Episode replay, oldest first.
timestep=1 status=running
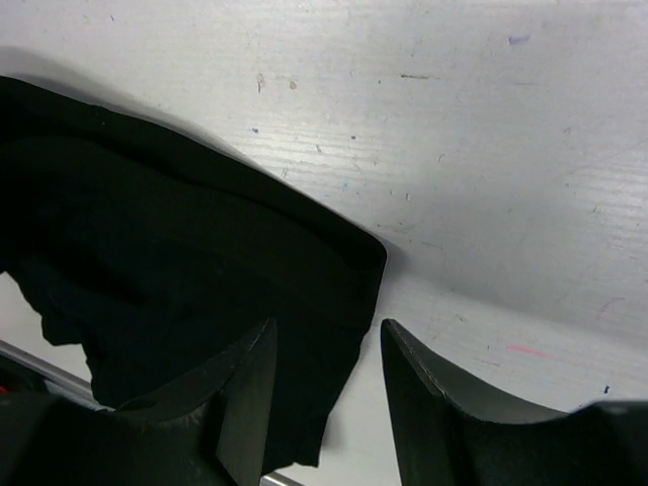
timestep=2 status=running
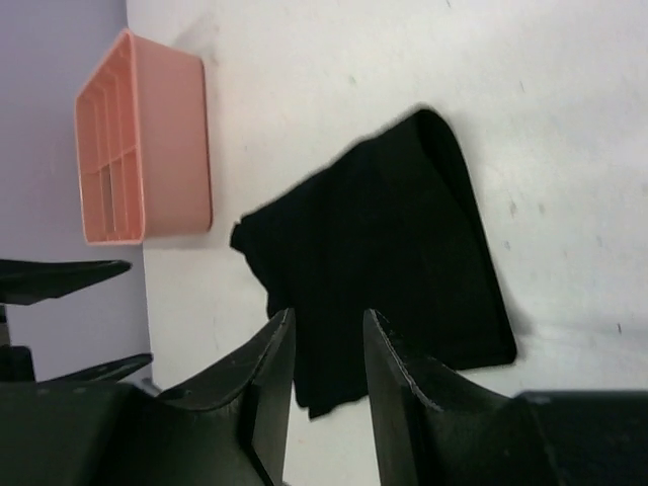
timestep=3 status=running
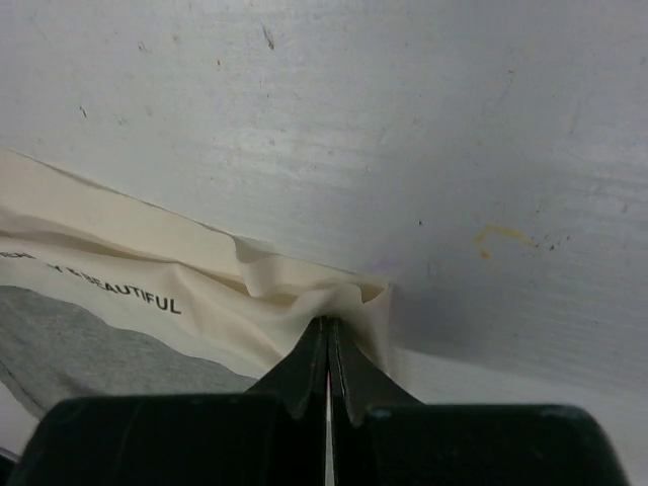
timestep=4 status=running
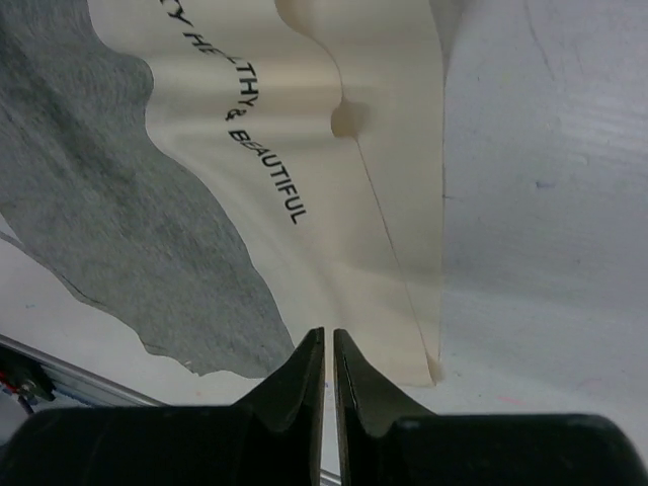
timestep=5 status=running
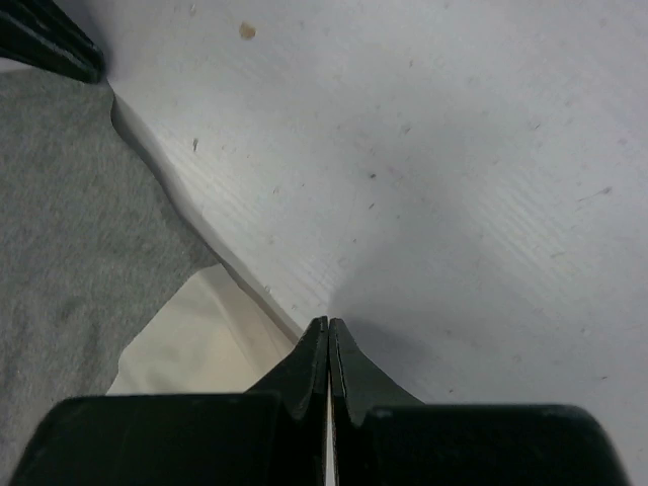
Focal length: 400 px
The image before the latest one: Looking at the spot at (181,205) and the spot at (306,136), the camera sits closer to the spot at (306,136).
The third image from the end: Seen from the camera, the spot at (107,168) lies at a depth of 152 millimetres.
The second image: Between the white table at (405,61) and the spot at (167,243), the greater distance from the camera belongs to the spot at (167,243).
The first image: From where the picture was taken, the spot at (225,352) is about 104 millimetres away.
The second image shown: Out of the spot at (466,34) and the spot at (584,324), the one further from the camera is the spot at (466,34).
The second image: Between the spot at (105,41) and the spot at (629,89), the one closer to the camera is the spot at (629,89).
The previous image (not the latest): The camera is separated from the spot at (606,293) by 138 millimetres.
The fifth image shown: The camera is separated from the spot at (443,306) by 147 millimetres.
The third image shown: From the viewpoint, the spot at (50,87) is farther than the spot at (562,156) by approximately 49 millimetres.
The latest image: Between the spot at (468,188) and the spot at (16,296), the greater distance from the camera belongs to the spot at (16,296).
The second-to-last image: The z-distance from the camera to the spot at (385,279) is 168 millimetres.
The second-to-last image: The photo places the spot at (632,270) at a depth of 129 millimetres.
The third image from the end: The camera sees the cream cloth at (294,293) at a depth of 145 millimetres.
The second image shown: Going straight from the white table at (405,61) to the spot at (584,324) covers 190 millimetres.
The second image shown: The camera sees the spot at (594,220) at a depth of 189 millimetres.
